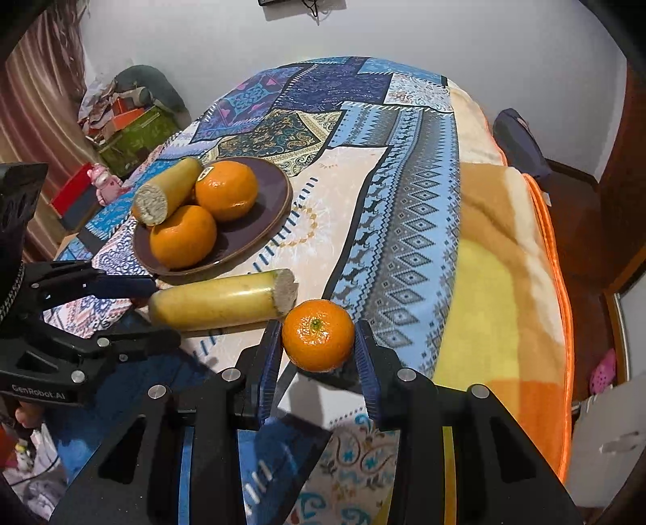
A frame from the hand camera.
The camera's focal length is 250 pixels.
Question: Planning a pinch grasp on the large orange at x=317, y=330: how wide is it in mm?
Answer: 32 millimetres

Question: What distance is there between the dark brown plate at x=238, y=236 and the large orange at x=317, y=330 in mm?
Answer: 164 millimetres

